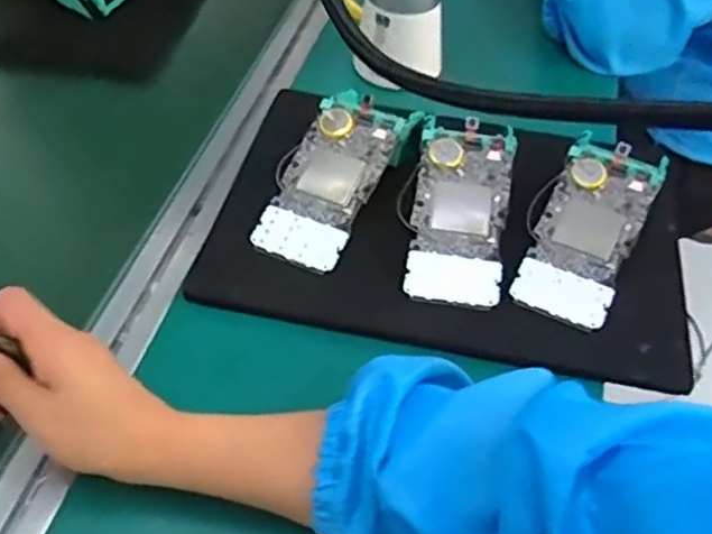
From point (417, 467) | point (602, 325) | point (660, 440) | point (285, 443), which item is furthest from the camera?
point (602, 325)

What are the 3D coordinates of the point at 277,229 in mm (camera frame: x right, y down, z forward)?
(-57, -25, 513)

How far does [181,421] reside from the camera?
36.5 cm

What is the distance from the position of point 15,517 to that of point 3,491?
0.058 ft

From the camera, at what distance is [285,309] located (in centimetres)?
47.7

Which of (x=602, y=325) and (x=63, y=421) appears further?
(x=602, y=325)

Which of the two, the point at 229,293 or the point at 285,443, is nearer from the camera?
the point at 285,443

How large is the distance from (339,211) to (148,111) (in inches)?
9.99

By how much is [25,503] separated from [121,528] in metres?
0.056

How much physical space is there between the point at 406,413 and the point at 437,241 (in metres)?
0.183

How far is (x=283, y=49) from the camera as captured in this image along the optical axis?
2.365 ft

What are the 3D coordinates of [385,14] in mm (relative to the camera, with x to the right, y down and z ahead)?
(27, -220, 640)

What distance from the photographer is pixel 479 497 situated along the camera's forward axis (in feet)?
1.047

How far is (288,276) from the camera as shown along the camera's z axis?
1.613 feet

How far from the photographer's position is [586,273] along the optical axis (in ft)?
1.607

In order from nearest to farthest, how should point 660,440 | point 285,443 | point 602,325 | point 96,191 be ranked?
point 660,440 → point 285,443 → point 602,325 → point 96,191

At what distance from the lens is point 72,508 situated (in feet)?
1.227

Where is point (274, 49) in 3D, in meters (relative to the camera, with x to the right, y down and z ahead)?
(-0.082, -0.216, 0.732)

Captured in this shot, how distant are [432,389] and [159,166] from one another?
400mm

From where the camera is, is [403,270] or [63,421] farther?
[403,270]

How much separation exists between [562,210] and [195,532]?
336mm

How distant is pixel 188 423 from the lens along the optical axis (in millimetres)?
364

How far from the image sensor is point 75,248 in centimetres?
62.7
